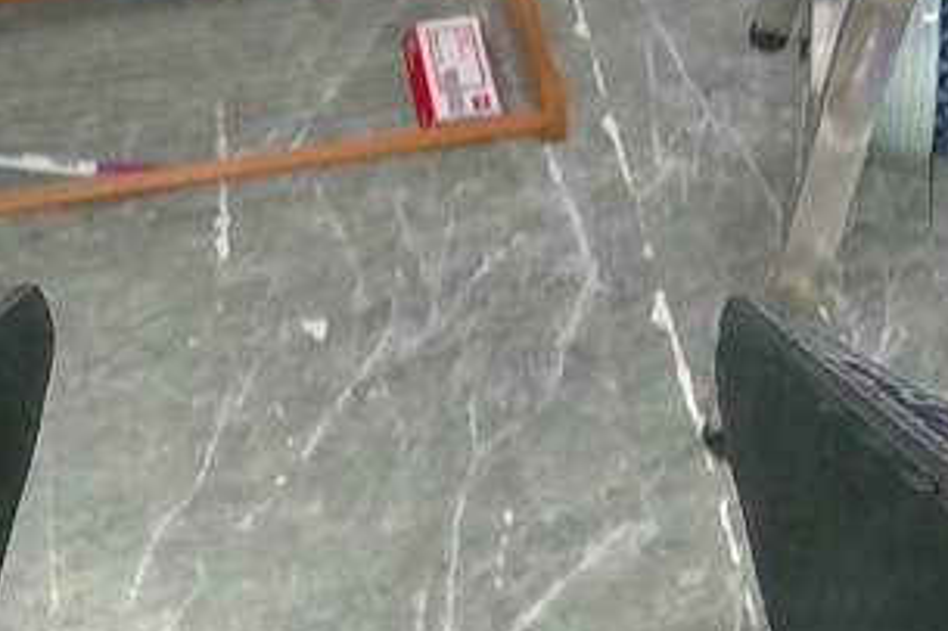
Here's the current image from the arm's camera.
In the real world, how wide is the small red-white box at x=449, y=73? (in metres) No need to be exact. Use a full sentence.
A gripper closing on the small red-white box at x=449, y=73 needs an opening of about 0.05 metres.
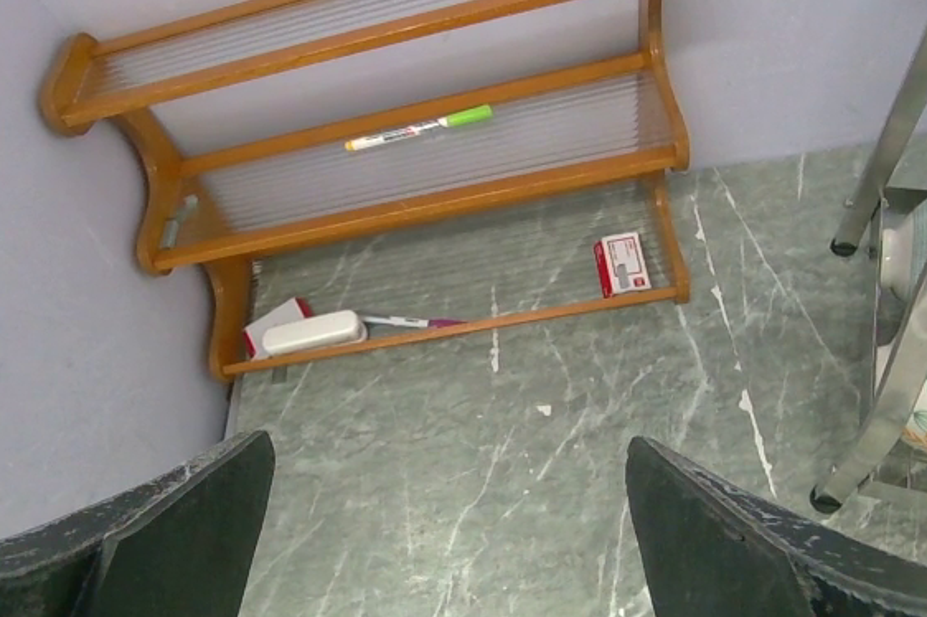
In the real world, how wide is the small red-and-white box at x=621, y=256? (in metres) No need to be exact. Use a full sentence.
A gripper closing on the small red-and-white box at x=621, y=256 needs an opening of about 0.05 metres.
